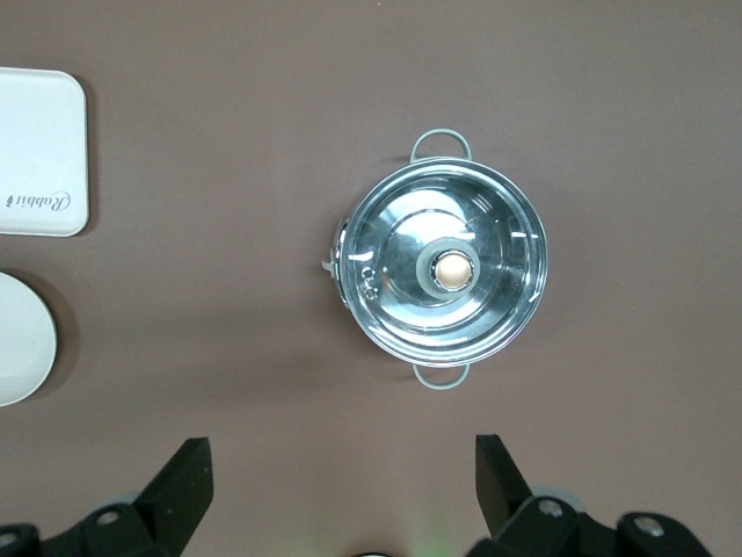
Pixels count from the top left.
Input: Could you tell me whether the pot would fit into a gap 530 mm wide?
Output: Yes
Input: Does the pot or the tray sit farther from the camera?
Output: My answer is the tray.
